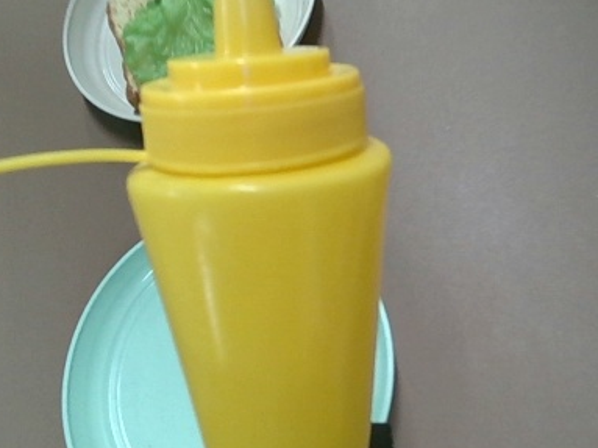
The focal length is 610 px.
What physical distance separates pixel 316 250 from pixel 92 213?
0.381 meters

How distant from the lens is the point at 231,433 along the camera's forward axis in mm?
100

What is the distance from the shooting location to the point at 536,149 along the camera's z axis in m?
0.359

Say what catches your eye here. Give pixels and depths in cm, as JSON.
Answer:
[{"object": "bottle", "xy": [269, 333], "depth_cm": 9.0}, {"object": "lettuce", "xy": [175, 5], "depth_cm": 42.3}, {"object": "mint-green plate", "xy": [119, 409], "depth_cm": 36.9}]

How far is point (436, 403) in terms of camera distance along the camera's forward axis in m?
0.325

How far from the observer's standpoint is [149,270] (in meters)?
0.392

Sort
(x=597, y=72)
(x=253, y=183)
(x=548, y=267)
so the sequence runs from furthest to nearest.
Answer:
1. (x=597, y=72)
2. (x=548, y=267)
3. (x=253, y=183)

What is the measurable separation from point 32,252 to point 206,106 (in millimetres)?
401

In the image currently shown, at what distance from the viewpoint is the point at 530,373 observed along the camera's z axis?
315 millimetres

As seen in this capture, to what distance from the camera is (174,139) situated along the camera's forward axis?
85mm

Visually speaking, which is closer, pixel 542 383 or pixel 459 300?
pixel 542 383

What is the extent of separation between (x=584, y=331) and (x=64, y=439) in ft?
1.039

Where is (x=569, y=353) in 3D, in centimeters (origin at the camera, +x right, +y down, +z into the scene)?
(14.6, 7.0, 31.3)

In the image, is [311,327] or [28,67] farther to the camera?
[28,67]

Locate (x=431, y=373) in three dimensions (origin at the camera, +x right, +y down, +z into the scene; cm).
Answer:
(7.4, 8.4, 33.1)

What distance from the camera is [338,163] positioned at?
0.088m

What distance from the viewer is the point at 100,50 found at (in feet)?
1.541

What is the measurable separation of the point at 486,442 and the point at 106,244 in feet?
0.908
